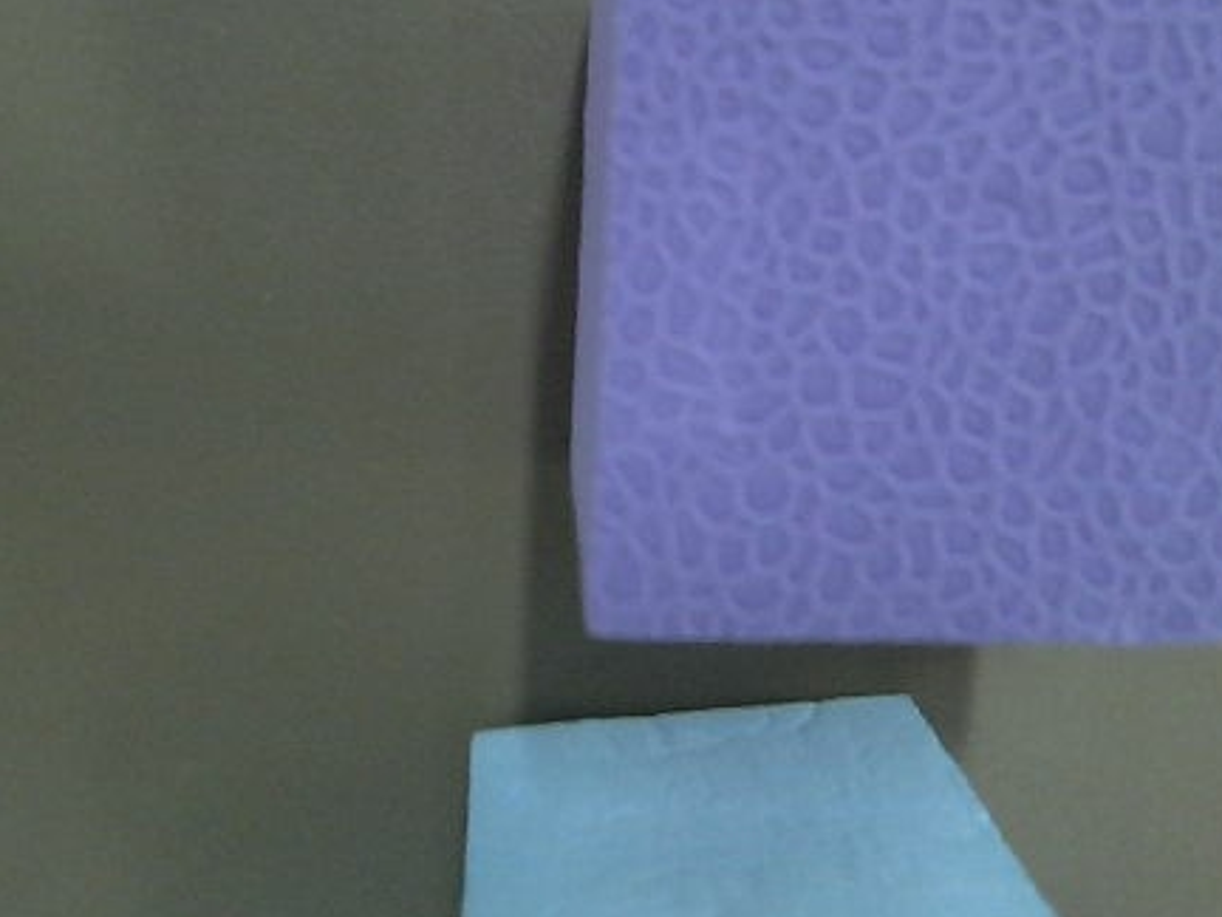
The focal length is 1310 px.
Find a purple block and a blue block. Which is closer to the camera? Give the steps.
Purple block: at (937, 307), depth ≈ 11.2 cm
Blue block: at (742, 856), depth ≈ 14.2 cm
Depths: 11.2 < 14.2
Closer to the camera: purple block
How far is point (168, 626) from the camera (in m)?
0.174
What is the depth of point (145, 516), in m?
0.171
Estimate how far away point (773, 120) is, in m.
0.109
